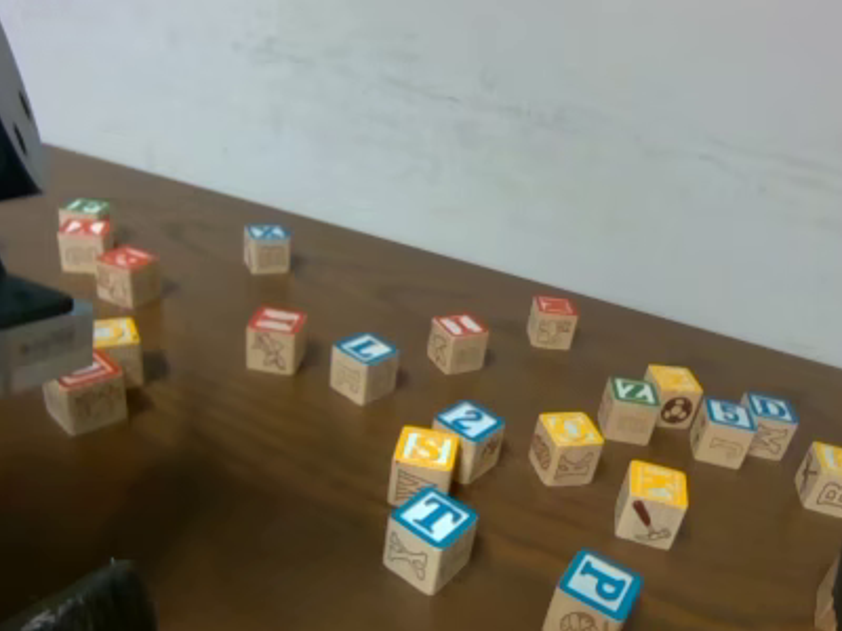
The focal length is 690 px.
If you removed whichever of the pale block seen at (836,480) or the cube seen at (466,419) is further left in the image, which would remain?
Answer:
the pale block
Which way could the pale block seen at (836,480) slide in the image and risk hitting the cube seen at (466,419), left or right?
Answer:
left
